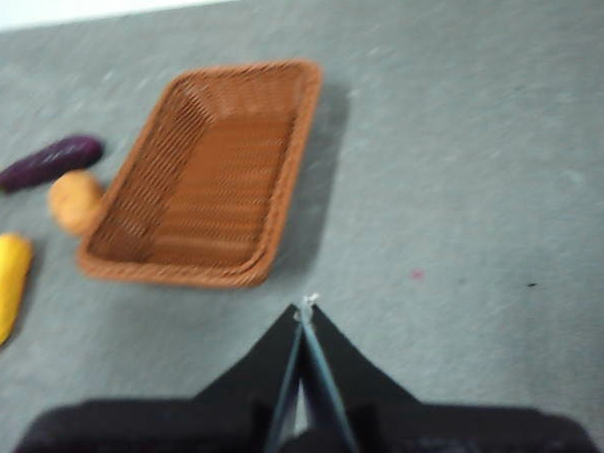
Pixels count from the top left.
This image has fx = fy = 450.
So how far away from us is the point at 66,42 in this picture?
Maybe 80.4 cm.
So how far away from us is the point at 351,225 in this picture?
Maybe 43.3 cm.
So how far away from us is the point at 201,349 in this picture?
Maybe 39.7 cm.
So how far away from us is the point at 230,48 in this picture?
Maybe 67.0 cm.
So how far away from us is the point at 138,62 in this picture?
Maybe 70.9 cm.
